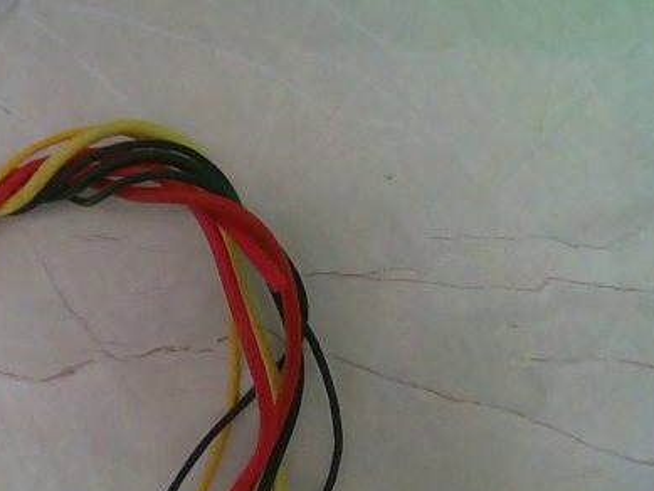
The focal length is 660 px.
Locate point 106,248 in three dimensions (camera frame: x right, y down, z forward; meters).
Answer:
(-0.049, 0.000, 0.143)

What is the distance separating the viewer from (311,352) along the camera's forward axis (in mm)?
144

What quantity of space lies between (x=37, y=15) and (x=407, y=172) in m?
0.088

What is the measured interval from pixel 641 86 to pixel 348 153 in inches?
2.38

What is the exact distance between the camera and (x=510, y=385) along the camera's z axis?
0.145 metres

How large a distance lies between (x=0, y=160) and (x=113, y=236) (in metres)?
0.031

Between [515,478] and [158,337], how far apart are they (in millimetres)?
84

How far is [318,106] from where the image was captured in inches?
5.68

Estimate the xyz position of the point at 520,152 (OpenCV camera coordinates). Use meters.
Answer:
(0.040, -0.019, 0.145)

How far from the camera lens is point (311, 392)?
0.144 m

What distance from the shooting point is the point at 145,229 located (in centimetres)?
14.3

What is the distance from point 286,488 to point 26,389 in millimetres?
64

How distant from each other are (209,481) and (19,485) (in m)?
0.045

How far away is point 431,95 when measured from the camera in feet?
0.475

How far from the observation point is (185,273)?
0.144m

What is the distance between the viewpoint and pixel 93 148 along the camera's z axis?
0.138 m

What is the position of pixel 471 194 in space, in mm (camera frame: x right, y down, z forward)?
(30, -10, 145)

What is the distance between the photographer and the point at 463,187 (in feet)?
0.476
